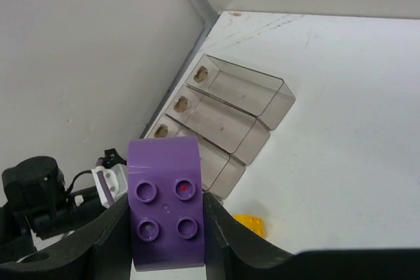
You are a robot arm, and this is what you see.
Camera distance of the purple brick at (164, 196), in inches? Roughly is fine.
5 in.
Can you estimate how long the purple brick at (164, 196) is, in inches? Roughly is fine.
2 in.
Is the purple brick at (164, 196)'s width under 0.6 in?
No.
